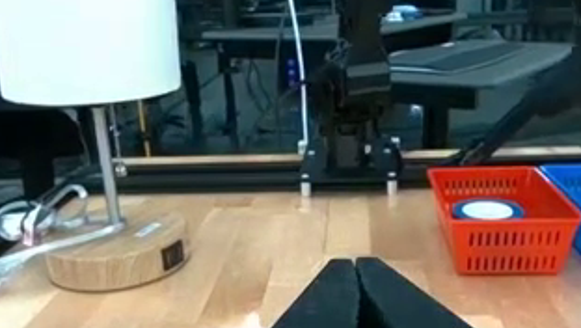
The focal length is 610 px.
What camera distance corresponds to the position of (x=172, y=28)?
52.3cm

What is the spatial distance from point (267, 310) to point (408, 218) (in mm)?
236

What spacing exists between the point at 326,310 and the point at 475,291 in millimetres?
456

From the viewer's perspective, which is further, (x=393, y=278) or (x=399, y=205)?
(x=399, y=205)

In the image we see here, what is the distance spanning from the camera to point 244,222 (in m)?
0.68

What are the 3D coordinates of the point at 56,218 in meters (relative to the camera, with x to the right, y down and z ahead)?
(-0.234, 0.055, 0.604)

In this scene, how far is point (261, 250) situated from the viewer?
1.982 ft

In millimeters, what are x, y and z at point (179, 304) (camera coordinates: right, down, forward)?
(-93, 119, 507)

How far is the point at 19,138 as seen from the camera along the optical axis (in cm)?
211.5

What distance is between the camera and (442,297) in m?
0.49

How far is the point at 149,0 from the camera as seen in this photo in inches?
19.37

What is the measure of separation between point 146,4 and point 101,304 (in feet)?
0.83

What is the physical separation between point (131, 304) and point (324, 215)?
0.837ft

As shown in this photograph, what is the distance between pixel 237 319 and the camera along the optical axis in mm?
479

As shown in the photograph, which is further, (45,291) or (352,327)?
(45,291)

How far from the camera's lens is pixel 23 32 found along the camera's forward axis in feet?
1.53

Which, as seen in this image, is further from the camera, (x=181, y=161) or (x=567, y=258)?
(x=181, y=161)

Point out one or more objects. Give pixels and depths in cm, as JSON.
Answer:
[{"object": "red basket", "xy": [496, 218], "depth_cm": 51.8}]
